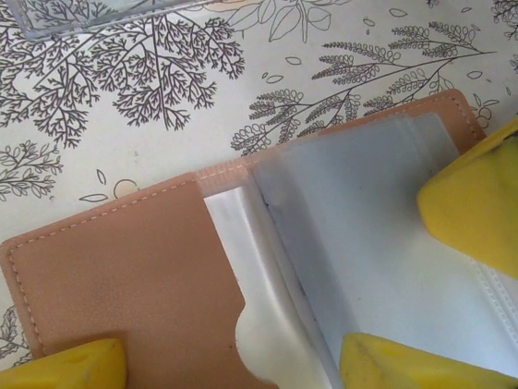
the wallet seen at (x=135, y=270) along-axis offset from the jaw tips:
1.8 centimeters
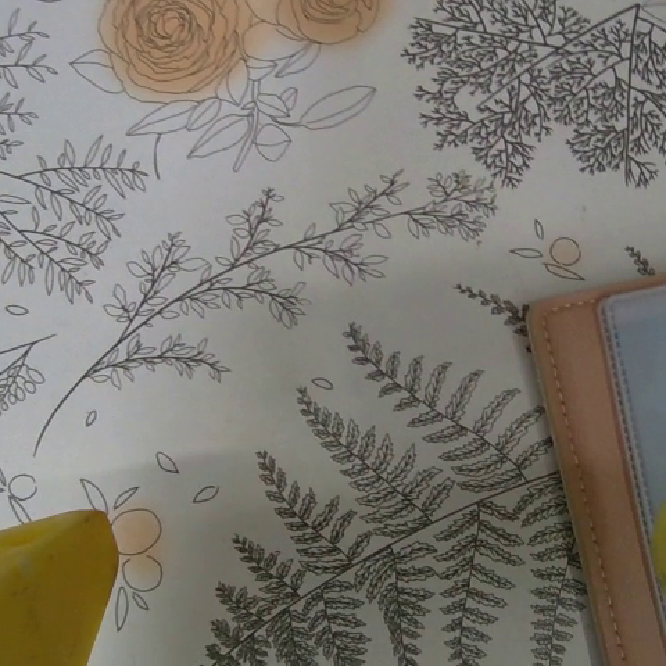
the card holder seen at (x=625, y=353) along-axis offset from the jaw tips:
4.1 centimeters
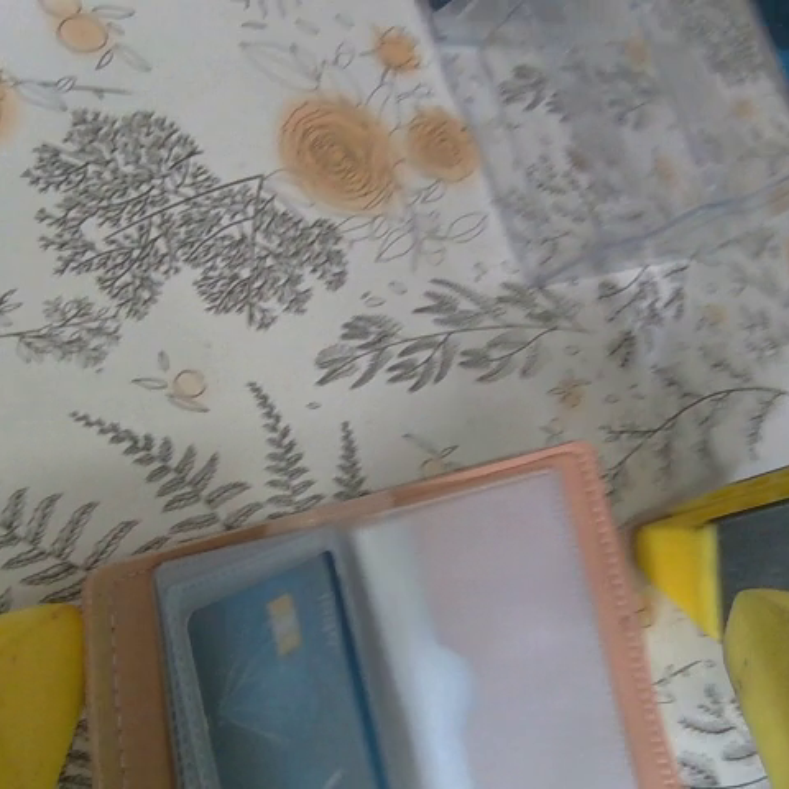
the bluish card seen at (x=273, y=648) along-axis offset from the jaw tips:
1.5 centimeters
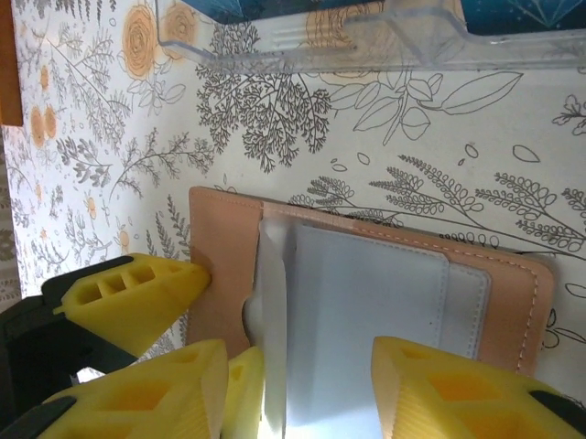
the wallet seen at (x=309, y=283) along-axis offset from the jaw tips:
5.1 centimeters
